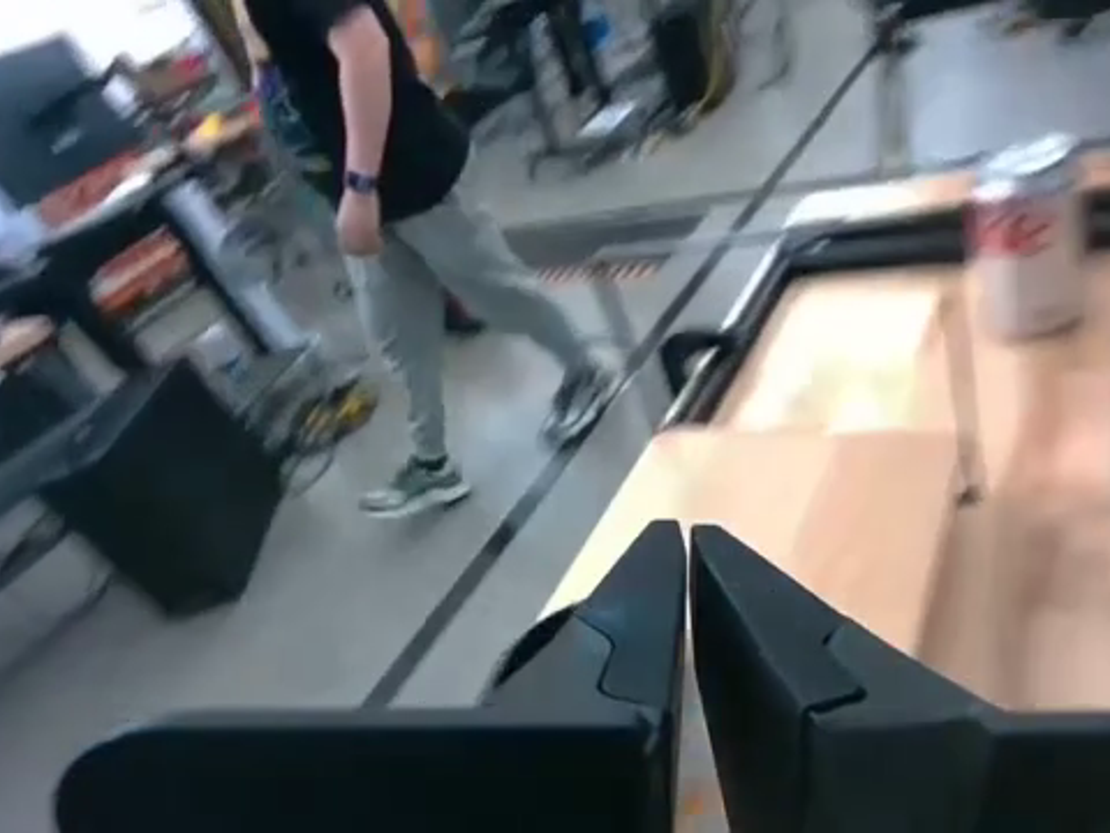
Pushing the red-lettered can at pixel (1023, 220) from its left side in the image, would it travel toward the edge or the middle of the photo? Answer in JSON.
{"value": "the edge"}
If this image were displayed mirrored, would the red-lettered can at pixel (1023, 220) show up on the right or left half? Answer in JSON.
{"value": "left"}
